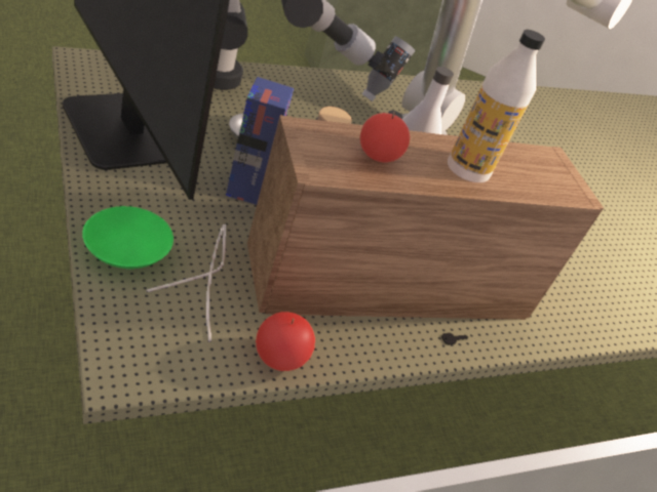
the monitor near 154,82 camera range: 113 cm
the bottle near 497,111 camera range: 96 cm
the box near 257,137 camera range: 118 cm
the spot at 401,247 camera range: 104 cm
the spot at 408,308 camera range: 115 cm
